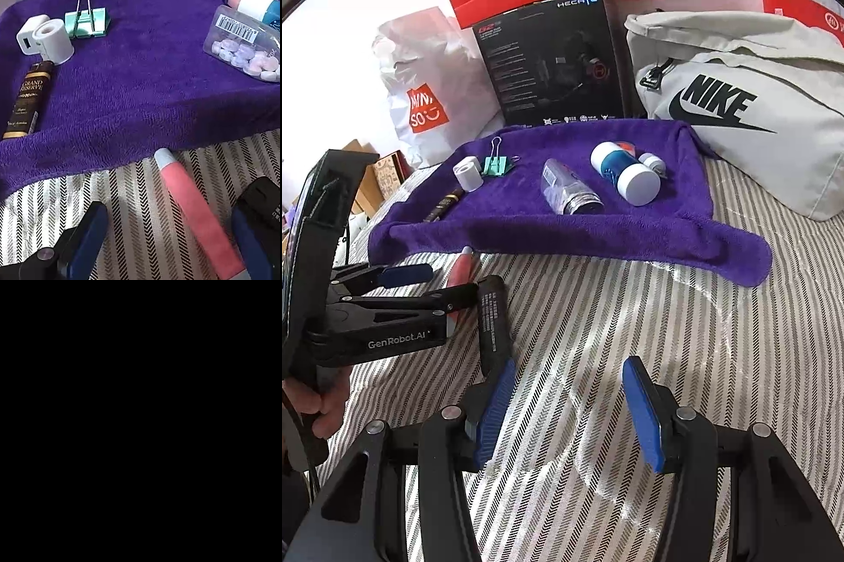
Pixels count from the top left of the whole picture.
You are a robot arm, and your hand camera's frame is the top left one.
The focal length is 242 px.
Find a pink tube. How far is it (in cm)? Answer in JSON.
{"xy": [200, 225], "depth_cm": 10.8}
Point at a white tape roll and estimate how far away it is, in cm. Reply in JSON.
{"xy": [53, 40], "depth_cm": 16.1}
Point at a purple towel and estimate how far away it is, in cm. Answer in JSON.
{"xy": [156, 91], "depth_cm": 16.0}
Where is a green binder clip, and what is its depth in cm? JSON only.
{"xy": [86, 21], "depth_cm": 19.0}
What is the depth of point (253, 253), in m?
0.082
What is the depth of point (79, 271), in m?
0.074
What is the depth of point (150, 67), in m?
0.172
